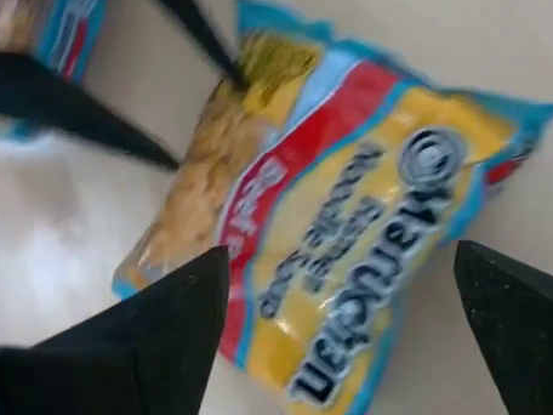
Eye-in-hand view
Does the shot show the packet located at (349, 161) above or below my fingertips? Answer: Above.
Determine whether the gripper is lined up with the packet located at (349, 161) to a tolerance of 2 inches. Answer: yep
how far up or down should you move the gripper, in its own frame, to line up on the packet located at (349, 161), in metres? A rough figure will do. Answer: Up by 0.02 metres.
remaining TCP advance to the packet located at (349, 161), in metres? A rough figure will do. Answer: 0.03 metres.
